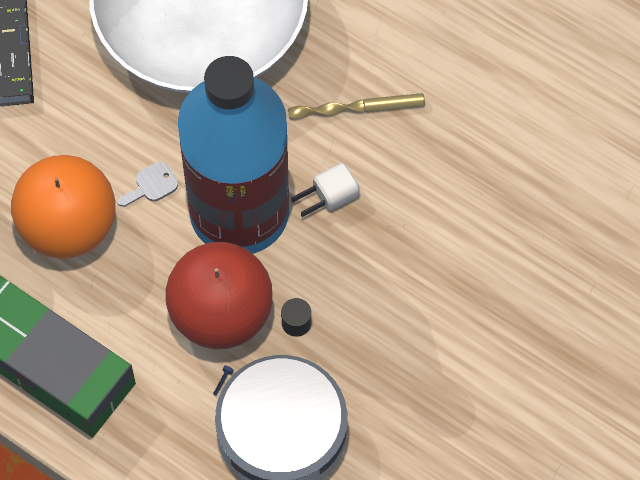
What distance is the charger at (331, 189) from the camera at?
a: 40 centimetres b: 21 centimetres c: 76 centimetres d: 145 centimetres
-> d
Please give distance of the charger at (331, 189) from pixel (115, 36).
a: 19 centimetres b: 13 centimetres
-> a
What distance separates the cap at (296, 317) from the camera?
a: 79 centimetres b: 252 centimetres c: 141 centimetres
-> c
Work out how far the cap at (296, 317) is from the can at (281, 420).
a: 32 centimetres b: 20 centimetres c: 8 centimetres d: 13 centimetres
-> c
